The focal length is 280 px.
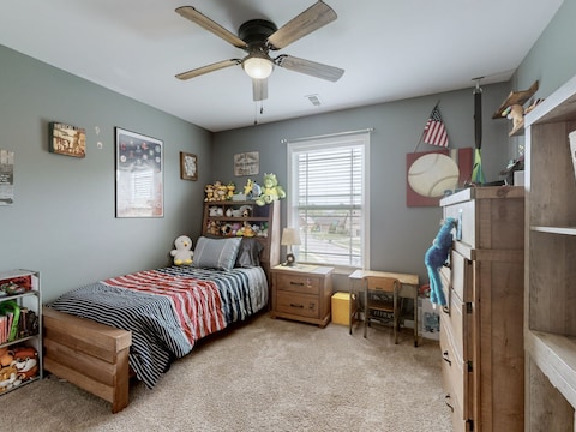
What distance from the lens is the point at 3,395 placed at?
1812mm

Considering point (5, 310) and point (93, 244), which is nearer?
point (5, 310)

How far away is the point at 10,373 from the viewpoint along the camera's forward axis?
1.87 metres

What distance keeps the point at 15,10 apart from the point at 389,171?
3532 mm

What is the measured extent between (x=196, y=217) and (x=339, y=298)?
2.29m

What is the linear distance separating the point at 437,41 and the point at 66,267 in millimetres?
3657

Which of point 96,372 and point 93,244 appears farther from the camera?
point 93,244

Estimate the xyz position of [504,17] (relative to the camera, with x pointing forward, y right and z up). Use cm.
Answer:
(201, 140, 130)

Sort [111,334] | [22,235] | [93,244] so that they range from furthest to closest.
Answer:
[93,244] > [22,235] > [111,334]

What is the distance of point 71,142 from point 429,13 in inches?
120

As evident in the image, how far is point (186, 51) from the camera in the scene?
7.17 feet

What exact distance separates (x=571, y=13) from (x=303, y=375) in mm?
2927

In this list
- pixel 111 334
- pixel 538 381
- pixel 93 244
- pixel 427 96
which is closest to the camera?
pixel 538 381

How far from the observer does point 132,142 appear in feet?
10.1

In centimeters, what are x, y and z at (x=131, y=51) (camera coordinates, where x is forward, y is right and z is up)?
(216, -127, 133)

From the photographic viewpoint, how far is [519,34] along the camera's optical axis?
2.20m

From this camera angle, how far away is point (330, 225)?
380cm

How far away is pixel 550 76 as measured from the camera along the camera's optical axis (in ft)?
6.82

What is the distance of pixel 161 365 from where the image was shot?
204 cm

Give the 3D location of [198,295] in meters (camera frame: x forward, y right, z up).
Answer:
(2.56, -0.85, -0.75)

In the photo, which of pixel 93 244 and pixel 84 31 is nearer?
pixel 84 31

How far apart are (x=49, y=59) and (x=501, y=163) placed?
14.1 ft

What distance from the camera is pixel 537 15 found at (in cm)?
200
